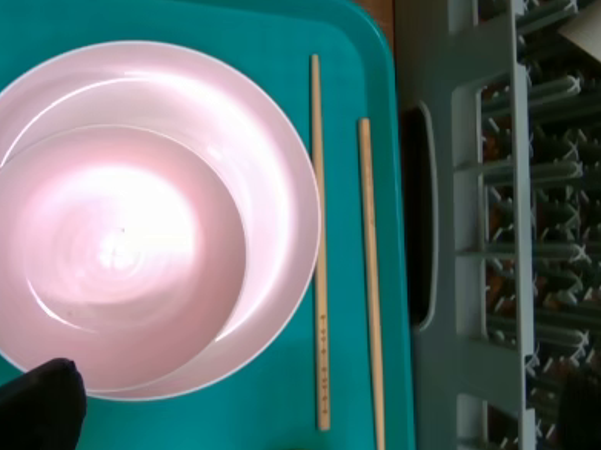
**Question:** Measure how much further back point (x=543, y=435) is relative to point (x=179, y=400).
**Answer:** 0.098 m.

**Question:** Ranking point (x=172, y=212) and point (x=554, y=28) by distance from the camera, which comes out farther?
**Answer:** Point (x=554, y=28) is further.

**Question:** From this vantage point, how far off is point (x=554, y=16)?
**Answer:** 0.309 m or so.

**Question:** Is point (x=266, y=223) more distant from the camera than 0.5 m?
**Answer:** no

**Question:** What depth would a depth sensor at the camera report for point (x=280, y=373)?
**Answer:** It's 0.310 m away.

**Question:** Distance from point (x=280, y=373) to point (x=172, y=212)?
**Answer:** The distance is about 0.118 m.

